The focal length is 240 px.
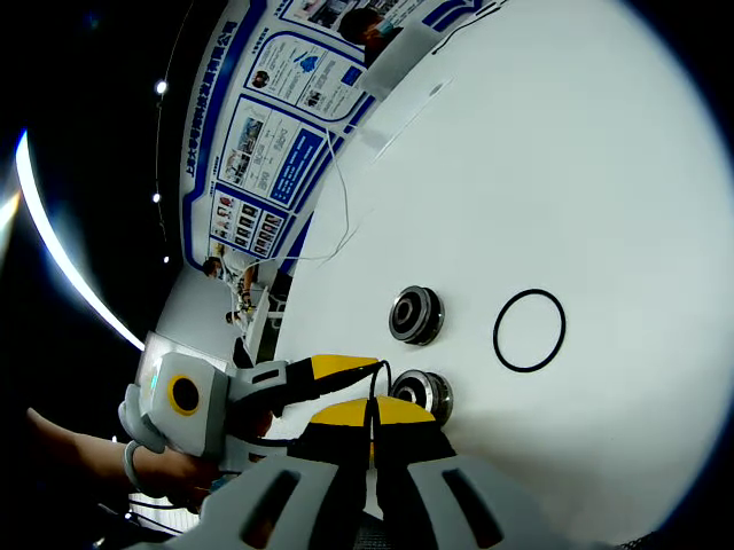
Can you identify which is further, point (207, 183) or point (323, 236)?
point (207, 183)

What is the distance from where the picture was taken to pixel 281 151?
2086 millimetres

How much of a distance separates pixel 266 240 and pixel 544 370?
3.51 metres

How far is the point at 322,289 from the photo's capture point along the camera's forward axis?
0.45 m

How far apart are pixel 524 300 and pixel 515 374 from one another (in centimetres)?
4.1

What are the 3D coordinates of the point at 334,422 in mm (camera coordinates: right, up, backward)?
(-14, -51, -79)

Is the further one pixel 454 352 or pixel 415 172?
pixel 415 172

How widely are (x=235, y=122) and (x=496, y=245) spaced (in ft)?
8.68

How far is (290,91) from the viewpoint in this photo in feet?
5.06

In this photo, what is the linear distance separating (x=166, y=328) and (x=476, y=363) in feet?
15.74

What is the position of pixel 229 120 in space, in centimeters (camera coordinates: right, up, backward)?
(-140.9, 162.0, -170.8)

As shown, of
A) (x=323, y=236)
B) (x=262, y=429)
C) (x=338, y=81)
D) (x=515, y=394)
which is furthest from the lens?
(x=338, y=81)

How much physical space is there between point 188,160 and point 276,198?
51.67 inches

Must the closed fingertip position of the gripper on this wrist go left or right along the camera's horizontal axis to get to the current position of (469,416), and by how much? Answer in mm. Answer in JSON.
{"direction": "right", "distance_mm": 52}

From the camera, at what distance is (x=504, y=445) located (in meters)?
0.09

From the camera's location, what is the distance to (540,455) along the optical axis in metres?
0.07

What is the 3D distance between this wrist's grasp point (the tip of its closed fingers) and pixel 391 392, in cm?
3.0

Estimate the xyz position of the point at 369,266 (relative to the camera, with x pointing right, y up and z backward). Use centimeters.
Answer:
(-0.2, 2.1, -30.7)

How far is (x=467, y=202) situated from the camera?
187mm

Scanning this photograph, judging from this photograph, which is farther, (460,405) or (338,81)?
(338,81)

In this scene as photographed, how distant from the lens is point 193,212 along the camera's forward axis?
106.06 inches

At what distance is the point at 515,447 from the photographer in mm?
83

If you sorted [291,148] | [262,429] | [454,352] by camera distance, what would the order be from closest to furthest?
1. [454,352]
2. [262,429]
3. [291,148]

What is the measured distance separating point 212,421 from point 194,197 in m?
3.50

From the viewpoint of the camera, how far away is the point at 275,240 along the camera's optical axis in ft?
10.41

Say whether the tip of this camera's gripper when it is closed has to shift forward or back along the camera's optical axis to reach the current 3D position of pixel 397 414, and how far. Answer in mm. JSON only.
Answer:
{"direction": "back", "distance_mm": 37}

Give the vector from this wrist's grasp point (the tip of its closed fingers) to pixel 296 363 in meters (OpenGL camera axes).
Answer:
(-0.059, 0.002, -0.041)
